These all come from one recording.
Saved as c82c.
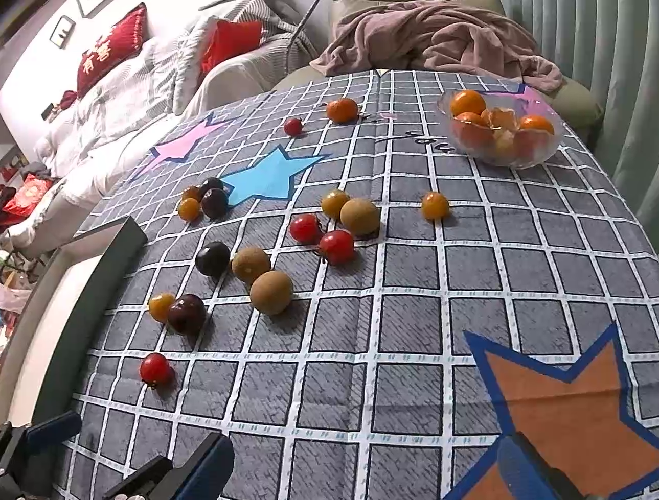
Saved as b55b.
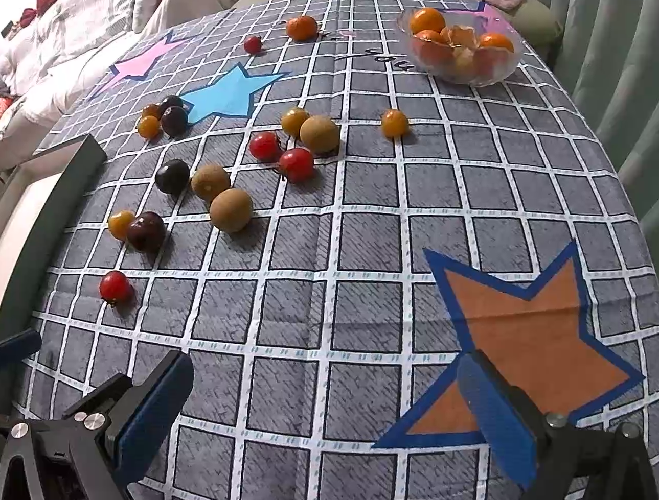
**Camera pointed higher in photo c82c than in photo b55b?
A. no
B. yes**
B

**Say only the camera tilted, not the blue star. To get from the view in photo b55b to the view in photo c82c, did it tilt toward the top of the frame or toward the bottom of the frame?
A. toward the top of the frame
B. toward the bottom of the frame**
A

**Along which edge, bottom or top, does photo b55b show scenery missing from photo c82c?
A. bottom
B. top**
A

